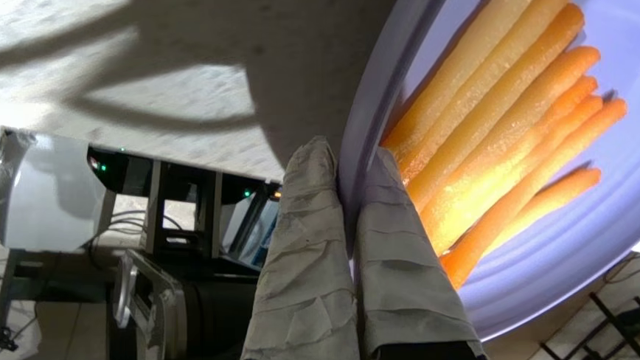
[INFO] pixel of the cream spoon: can't see any cream spoon
